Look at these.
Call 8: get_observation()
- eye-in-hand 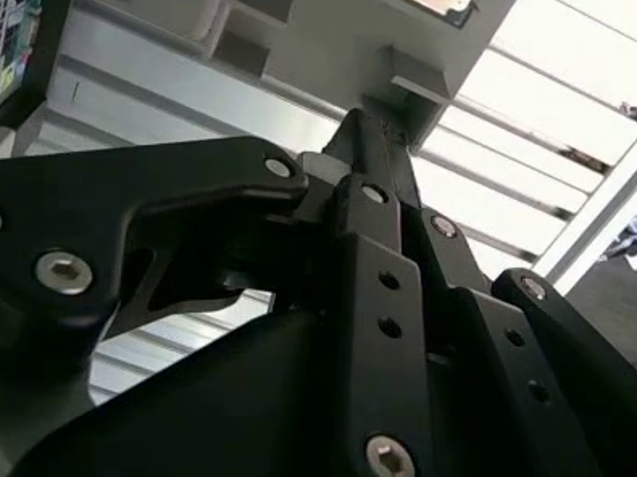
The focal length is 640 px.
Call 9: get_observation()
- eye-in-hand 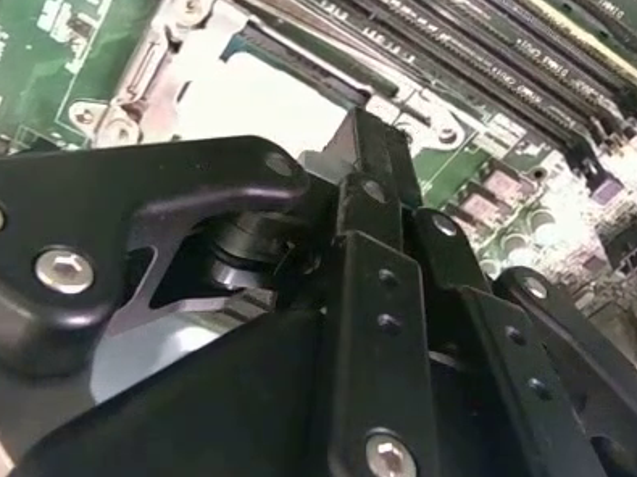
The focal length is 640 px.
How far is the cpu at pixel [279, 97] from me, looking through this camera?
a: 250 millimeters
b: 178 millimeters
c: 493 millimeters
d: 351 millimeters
b

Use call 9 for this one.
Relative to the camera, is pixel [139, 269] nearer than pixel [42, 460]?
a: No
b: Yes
a

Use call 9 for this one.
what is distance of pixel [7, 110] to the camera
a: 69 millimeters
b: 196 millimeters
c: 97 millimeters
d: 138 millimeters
b

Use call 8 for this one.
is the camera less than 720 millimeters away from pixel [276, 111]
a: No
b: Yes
b

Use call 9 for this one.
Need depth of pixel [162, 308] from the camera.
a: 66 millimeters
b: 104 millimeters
b

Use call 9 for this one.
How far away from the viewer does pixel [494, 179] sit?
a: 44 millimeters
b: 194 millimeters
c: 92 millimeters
b

